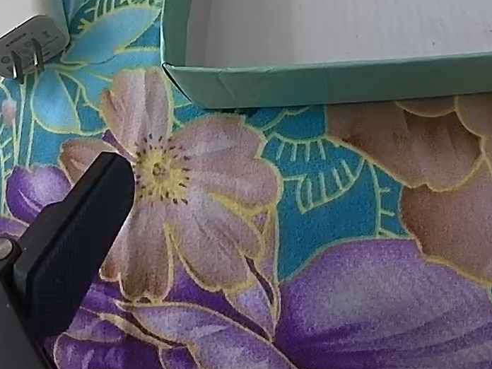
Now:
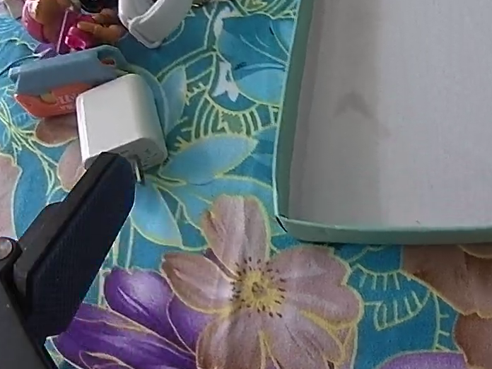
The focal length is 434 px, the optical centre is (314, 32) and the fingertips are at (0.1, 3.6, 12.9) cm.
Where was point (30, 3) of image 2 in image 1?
out of view
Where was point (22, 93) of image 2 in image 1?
out of view
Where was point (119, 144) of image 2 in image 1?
[14, 26]
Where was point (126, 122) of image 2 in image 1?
[25, 5]
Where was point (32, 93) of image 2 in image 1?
out of view
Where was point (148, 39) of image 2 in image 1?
out of view
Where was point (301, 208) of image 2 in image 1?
[198, 59]
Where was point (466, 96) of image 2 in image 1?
out of view
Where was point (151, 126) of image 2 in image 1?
[51, 9]
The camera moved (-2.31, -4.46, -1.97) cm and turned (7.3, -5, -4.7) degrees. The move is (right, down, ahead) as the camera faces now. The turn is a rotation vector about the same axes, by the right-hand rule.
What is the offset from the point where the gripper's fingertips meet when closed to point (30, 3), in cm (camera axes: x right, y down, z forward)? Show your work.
In image 1: out of view, so can't triangulate
Depth ~ 22.8 cm
Right of the camera ~ -17.8 cm
Down from the camera ~ -1.8 cm
From the fingertips = (right, down, depth) - fingertips = (-17.8, -1.8, 22.8) - (0.1, 3.6, 12.9) = (-17.9, -5.4, 9.9) cm
Between the fingers? no
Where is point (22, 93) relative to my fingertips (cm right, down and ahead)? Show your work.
In image 1: out of view, so can't triangulate
Depth ~ 20.0 cm
Right of the camera ~ -16.2 cm
Down from the camera ~ 3.4 cm
From the fingertips = (right, down, depth) - fingertips = (-16.2, 3.4, 20.0) - (0.1, 3.6, 12.9) = (-16.3, -0.2, 7.1) cm
Between the fingers? no
